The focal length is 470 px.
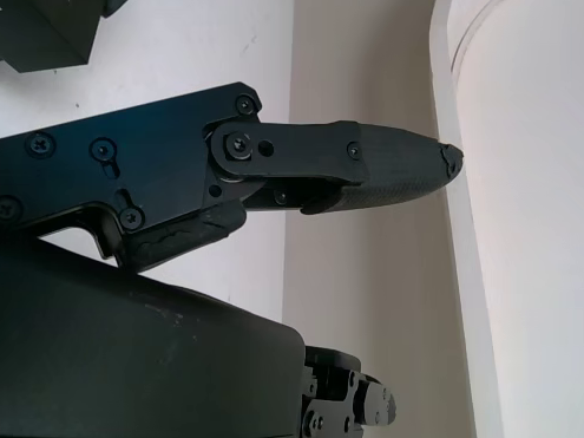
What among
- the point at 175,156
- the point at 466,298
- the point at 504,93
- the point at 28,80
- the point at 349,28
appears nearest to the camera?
the point at 175,156

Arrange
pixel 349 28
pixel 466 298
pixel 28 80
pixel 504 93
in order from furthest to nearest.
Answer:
1. pixel 349 28
2. pixel 504 93
3. pixel 466 298
4. pixel 28 80

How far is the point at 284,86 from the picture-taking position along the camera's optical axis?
80.4 cm

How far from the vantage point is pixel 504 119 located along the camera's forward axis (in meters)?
0.585

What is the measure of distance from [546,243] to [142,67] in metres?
0.466

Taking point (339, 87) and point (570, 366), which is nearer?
point (570, 366)

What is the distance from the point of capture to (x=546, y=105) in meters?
0.574

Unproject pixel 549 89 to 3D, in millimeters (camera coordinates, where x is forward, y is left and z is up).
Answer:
(579, -314, 159)

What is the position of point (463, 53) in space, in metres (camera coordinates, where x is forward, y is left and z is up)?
(0.614, -0.224, 0.217)

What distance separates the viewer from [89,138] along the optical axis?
0.072m

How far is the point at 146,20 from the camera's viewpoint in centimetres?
39.3

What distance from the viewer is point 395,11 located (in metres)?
0.786

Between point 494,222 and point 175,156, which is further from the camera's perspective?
point 494,222

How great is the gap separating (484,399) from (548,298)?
17.8cm

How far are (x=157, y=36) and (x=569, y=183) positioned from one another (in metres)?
0.476

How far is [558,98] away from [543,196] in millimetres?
127

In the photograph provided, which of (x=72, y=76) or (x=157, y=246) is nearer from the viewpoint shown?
(x=157, y=246)

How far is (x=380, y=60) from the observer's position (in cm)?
77.4

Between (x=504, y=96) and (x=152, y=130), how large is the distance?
60.8 cm

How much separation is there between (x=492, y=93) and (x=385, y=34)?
259mm

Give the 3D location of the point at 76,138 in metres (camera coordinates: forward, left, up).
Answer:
(0.071, 0.034, 0.013)

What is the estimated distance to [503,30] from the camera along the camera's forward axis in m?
0.617

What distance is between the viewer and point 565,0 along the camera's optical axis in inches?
23.71
